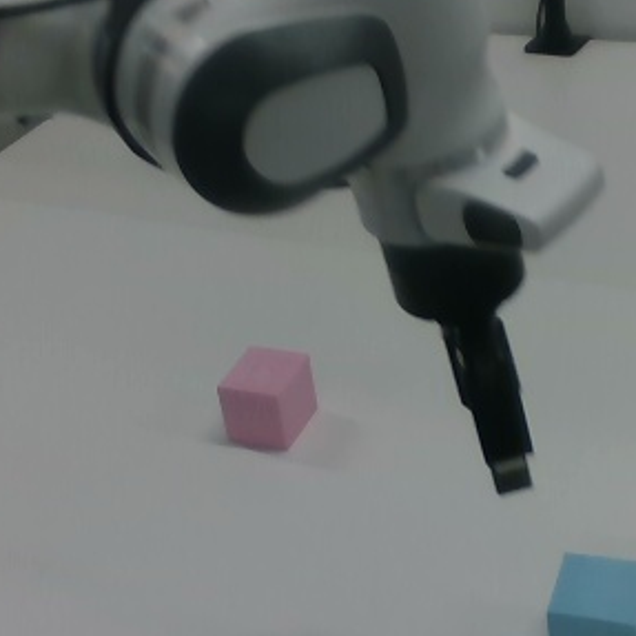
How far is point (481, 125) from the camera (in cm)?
65.5
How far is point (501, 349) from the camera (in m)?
0.741
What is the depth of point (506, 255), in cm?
70.6
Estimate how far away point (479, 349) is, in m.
0.717
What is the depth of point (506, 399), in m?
0.704
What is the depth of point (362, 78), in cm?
59.6
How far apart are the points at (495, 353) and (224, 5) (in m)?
0.242
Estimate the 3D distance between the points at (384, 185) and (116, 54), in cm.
14.3
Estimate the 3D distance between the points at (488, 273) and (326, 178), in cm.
12.6
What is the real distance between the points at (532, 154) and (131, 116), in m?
0.195
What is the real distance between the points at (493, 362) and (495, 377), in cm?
0.8
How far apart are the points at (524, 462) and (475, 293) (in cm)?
11.2
